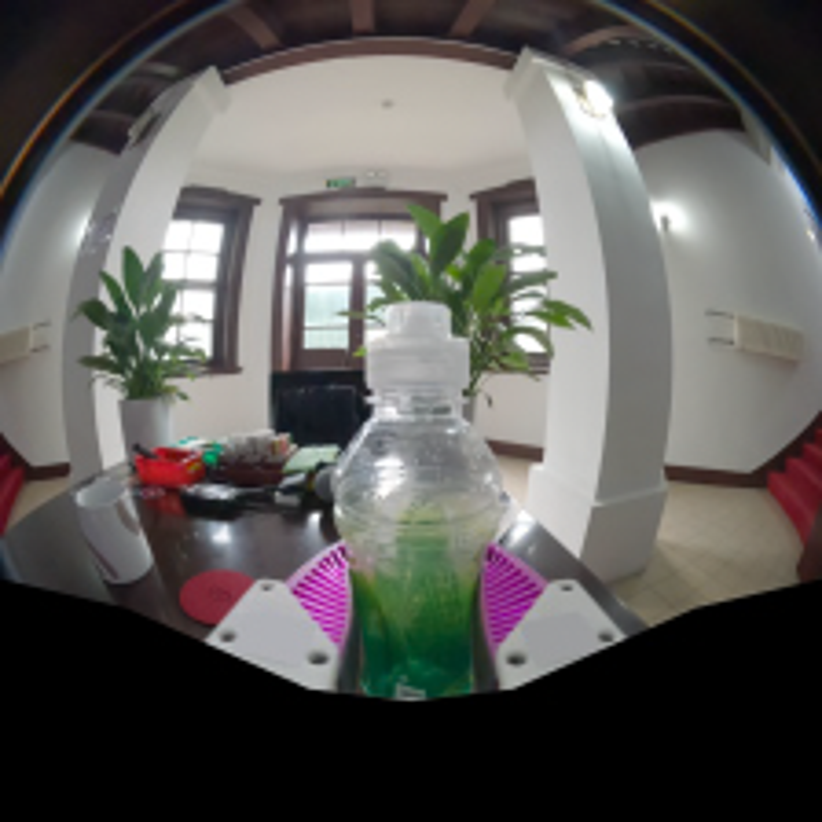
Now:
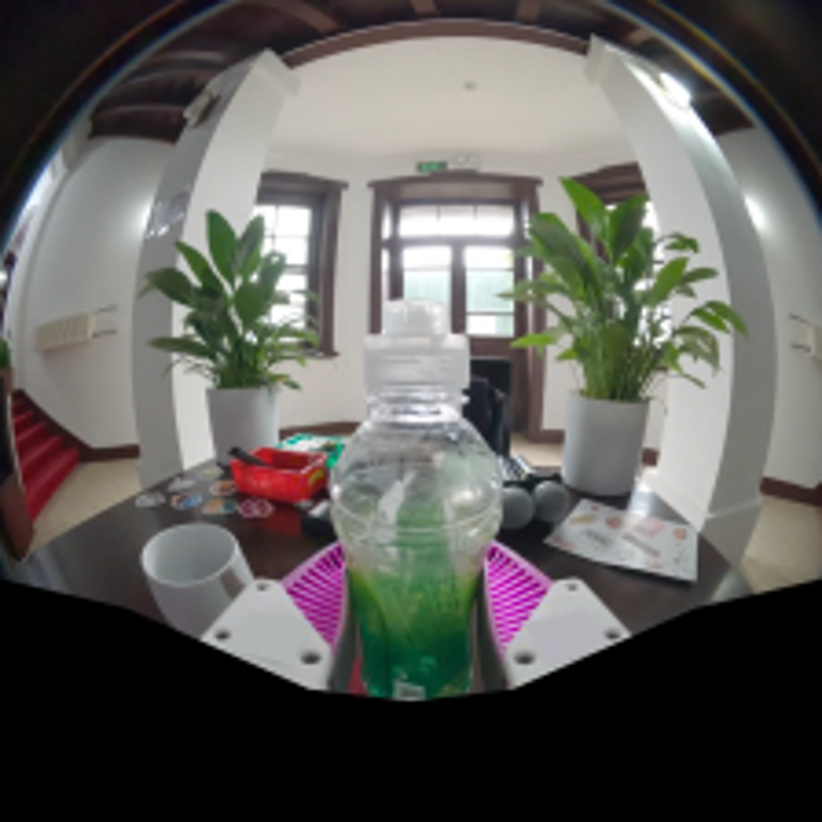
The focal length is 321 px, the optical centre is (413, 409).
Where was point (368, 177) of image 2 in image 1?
[280, 194]
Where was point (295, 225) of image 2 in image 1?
[208, 241]
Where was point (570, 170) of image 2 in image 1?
[478, 185]
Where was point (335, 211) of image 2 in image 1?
[246, 226]
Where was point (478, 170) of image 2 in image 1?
[386, 186]
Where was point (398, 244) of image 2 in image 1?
[302, 259]
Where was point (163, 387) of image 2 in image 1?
[86, 402]
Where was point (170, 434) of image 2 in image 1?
[93, 447]
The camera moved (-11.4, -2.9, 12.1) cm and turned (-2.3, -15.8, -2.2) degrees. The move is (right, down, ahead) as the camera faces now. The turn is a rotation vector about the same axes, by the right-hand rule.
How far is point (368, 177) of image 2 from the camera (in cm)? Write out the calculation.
Same point in image 1: (280, 194)
Lens distortion: too large to triangulate
Estimated depth ~ 294.6 cm
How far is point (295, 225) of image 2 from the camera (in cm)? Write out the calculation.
Same point in image 1: (208, 241)
Lens distortion: too large to triangulate
Estimated depth ~ 310.5 cm
